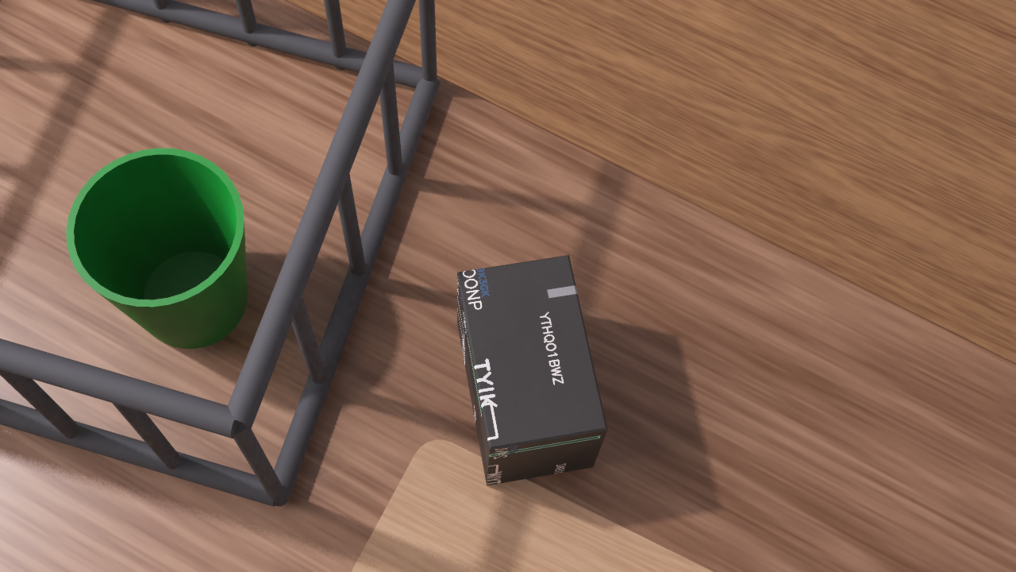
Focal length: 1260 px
### How far off is the cup at pixel 163,245 from whoever took this picture?
57.0cm.

### How distant is the surface at 502,404 from the cup at pixel 163,245?
18.2cm.

### Checking: how far is the surface at 291,479 from my camera right now?
53.5cm.

### Can you tell me which is farther away, the box at pixel 529,369 or the surface at 564,239?
The surface at 564,239.

### The surface at 291,479 to the box at pixel 529,369, how far?
11.6cm.

### Distance of the surface at 564,239 relative to the surface at 213,215?
16.2cm.

### What's the camera depth reading for the surface at 213,215?
54.9cm.

### So how far away from us is the surface at 380,519 in this picture?
54.0cm.

